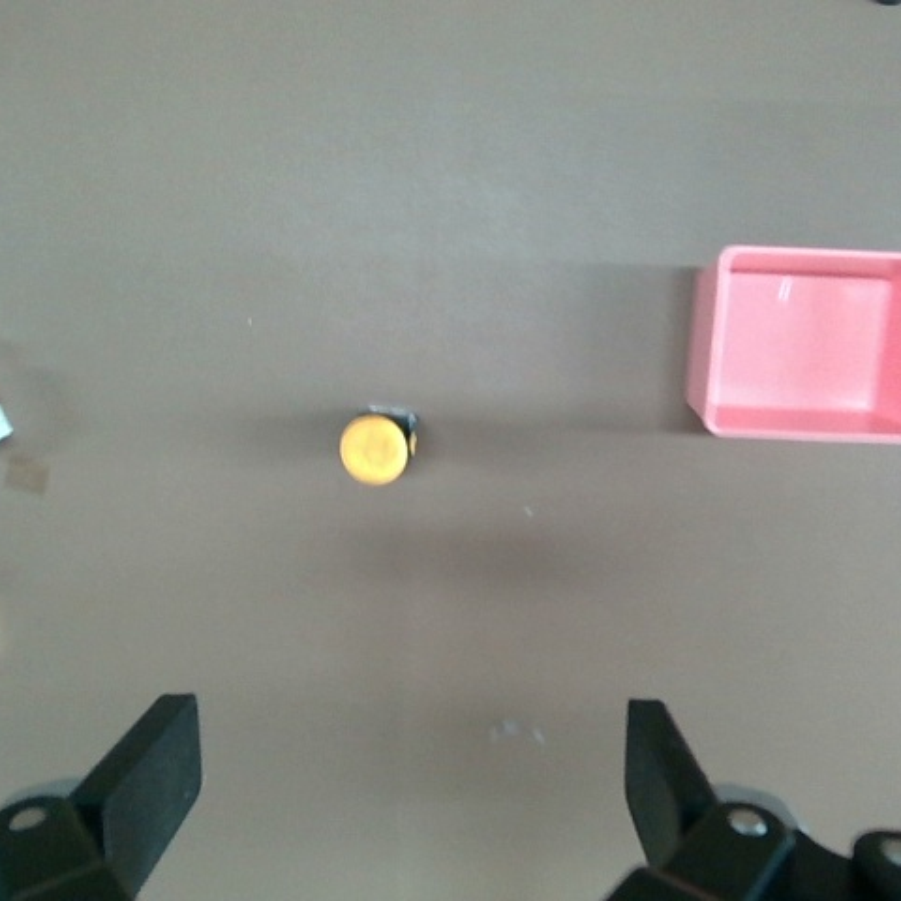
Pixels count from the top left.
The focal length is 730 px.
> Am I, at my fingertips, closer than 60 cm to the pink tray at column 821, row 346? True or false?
True
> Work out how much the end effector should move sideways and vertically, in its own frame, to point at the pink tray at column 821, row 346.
0.252 m right and 0.094 m up
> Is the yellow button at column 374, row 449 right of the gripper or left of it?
Left
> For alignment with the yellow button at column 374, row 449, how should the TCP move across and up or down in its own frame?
0.041 m left and 0.032 m up
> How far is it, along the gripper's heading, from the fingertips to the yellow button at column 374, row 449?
0.265 m
